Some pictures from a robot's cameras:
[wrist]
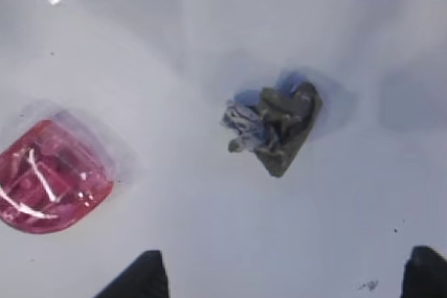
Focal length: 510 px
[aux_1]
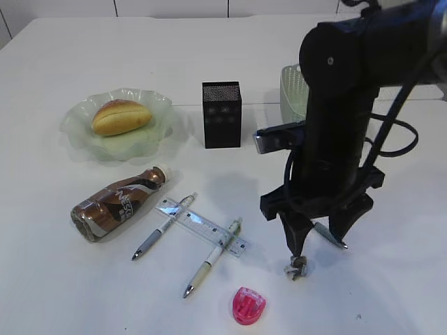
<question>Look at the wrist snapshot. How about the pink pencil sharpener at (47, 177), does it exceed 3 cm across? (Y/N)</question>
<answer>Y</answer>
